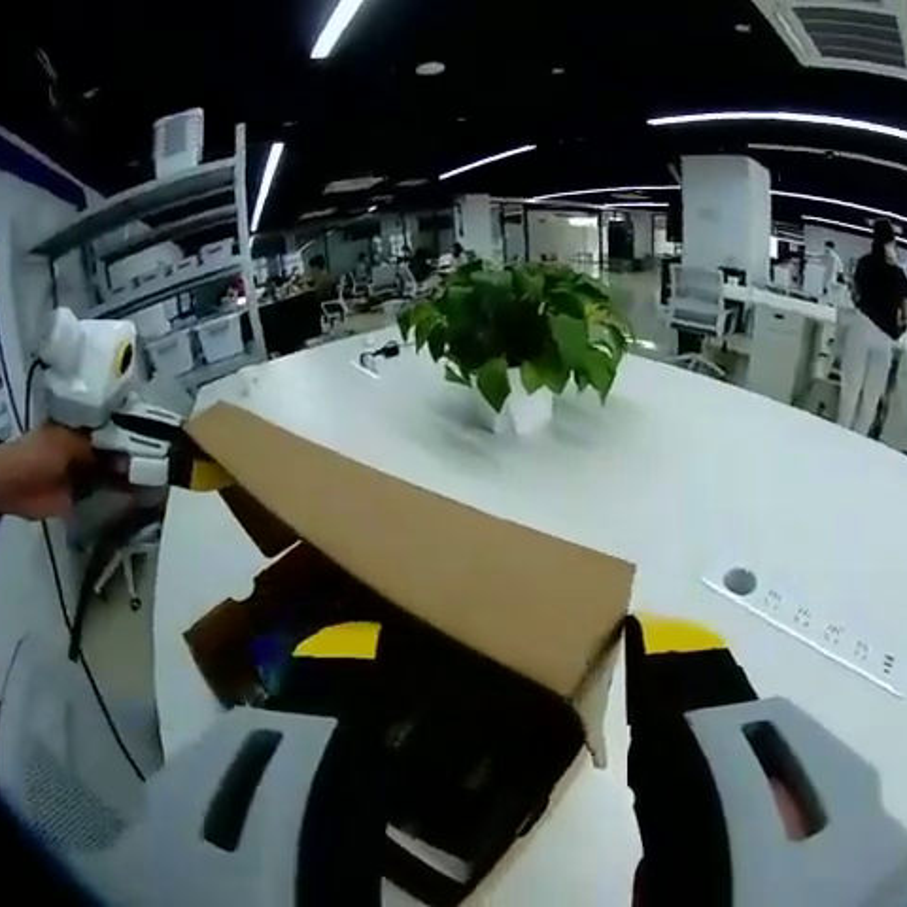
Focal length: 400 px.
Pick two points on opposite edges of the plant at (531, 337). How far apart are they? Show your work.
True size ~ 38.3 cm
Opposite edges: (402, 332), (627, 342)
Apparent size = sqrt((627 - 402)**2 + (342 - 332)**2) = 225 px
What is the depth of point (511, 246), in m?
5.889
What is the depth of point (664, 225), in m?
4.860
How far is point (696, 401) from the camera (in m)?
0.779
